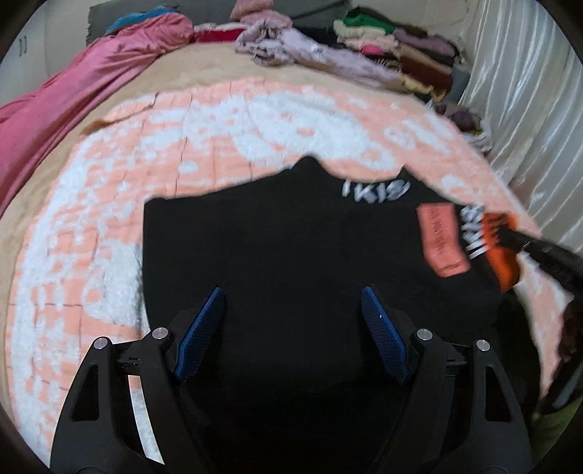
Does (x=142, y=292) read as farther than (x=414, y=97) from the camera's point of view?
No

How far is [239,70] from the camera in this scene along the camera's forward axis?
50.1cm

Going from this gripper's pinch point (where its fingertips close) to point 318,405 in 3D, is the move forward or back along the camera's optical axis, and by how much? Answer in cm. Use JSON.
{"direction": "back", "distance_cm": 3.1}

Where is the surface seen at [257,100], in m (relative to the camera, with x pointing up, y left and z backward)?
(0.236, 0.059, -0.348)

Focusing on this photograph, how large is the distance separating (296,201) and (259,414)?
0.161 m

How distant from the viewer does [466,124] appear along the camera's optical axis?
1.005m

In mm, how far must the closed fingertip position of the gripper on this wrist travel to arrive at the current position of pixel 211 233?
69

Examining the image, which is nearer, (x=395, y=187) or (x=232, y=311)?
(x=232, y=311)

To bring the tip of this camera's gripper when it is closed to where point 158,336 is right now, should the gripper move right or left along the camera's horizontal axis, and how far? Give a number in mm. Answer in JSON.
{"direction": "left", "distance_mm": 49}

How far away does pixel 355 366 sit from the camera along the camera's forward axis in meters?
0.112

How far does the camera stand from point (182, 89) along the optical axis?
39.2cm

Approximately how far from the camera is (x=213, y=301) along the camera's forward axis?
0.103 m

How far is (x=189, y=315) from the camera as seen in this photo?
8.6 cm

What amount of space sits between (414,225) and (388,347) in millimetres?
158

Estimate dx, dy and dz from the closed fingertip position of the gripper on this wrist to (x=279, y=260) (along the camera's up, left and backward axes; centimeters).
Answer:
(1.6, 0.8, -1.9)

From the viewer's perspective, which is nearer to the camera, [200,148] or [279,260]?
[279,260]

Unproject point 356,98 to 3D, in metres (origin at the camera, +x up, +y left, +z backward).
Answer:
(0.330, -0.162, -0.464)

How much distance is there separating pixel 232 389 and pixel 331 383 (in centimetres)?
5.5

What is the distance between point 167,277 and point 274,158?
0.179 m

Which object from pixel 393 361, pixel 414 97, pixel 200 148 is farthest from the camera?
pixel 414 97

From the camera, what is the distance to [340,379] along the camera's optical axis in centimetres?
10.8

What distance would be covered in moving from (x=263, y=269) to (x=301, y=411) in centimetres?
9.3

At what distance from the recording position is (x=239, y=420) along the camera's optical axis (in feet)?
0.292

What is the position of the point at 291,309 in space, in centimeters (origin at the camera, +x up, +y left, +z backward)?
(-4.6, 0.0, -12.9)

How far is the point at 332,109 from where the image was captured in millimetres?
367

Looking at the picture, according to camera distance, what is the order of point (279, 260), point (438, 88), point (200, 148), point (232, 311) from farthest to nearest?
1. point (438, 88)
2. point (200, 148)
3. point (279, 260)
4. point (232, 311)

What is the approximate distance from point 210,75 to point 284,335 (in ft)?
2.044
